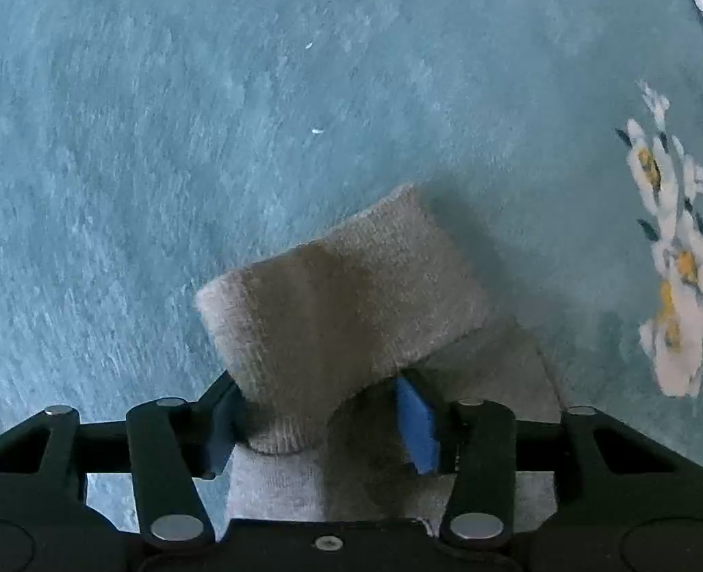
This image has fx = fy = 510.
Please report the distance between the lens and point <150, 530>. Reply in plain English.
Maybe 59 mm.
So is point <619, 98> further from the camera than 200 mm, would you say?
yep
Which is the closer of the two, point <86, 88> or point <559, 27>? Reply in plain English.
Point <86, 88> is closest.
